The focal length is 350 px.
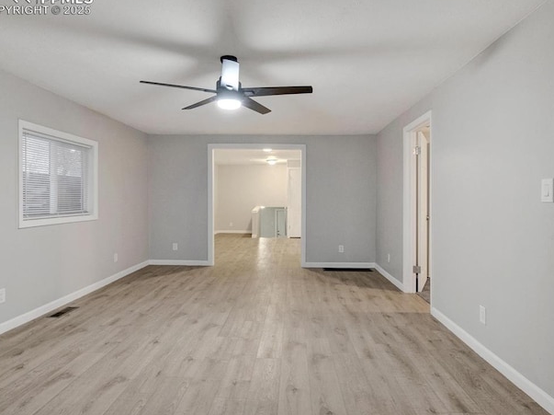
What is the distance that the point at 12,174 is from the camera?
3.21 m

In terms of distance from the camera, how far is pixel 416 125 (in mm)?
4152

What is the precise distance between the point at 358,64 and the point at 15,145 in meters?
3.18

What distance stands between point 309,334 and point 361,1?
2575 mm

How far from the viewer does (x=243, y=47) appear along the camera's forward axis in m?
2.61

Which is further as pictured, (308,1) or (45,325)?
(45,325)

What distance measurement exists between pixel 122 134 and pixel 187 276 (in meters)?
2.35

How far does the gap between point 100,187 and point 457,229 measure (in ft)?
14.0

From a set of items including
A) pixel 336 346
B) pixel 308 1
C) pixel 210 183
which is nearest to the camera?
pixel 308 1

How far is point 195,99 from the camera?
4022 mm

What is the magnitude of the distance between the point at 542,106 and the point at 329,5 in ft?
4.55

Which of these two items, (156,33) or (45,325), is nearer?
(156,33)

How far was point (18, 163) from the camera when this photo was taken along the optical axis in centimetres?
327

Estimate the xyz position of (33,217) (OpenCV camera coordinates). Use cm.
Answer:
(-247, 10, 355)

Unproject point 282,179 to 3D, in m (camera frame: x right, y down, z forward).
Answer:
(0.19, -0.95, 12.10)

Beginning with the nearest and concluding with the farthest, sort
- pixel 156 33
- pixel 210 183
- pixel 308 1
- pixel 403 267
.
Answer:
1. pixel 308 1
2. pixel 156 33
3. pixel 403 267
4. pixel 210 183

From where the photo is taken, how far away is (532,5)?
2.08 m

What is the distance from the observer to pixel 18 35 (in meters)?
2.42

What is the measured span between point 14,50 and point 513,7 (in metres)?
3.44

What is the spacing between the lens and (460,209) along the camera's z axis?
309 cm

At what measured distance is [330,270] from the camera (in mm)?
5876

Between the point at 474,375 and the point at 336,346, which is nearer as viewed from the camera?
the point at 474,375

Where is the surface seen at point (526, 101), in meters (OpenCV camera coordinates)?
(1.56, -0.66, 2.23)
